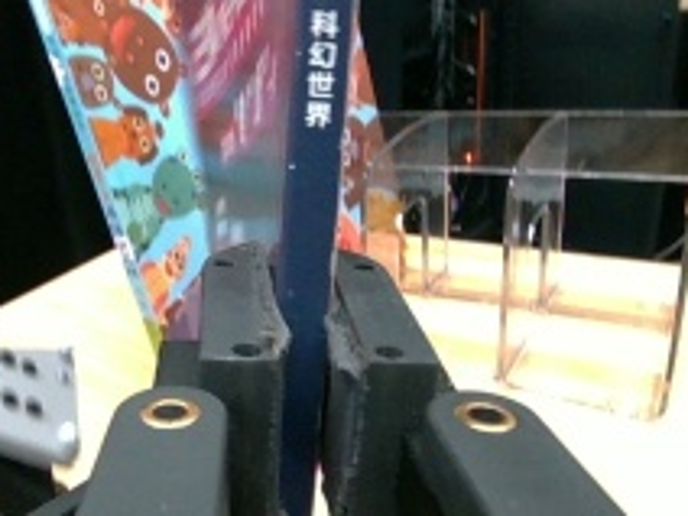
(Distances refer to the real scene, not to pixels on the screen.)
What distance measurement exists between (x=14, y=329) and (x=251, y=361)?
50.2cm

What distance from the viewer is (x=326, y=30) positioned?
0.08 metres

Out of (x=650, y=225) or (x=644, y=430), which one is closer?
(x=644, y=430)

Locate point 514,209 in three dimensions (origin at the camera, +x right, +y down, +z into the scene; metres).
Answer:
(0.085, -0.025, 0.383)

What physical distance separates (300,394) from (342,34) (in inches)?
1.70

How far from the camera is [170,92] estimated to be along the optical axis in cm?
34.1

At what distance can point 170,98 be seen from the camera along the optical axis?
1.118 feet

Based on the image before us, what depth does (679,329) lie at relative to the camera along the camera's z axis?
0.36 m

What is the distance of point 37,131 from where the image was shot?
1131 millimetres

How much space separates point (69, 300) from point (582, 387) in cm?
38.7

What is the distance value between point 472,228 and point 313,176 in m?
2.09

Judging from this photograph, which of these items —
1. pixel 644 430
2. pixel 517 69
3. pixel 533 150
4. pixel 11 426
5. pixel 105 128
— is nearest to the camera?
pixel 11 426

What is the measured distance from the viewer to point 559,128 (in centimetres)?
46.9

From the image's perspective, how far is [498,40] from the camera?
2.00m

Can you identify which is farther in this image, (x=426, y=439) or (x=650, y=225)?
(x=650, y=225)

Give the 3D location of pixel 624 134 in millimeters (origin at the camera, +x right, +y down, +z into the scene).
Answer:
(168, -75, 466)

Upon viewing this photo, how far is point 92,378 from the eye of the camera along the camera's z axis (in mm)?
440

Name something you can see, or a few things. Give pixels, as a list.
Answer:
- dark magazine (306, 137)
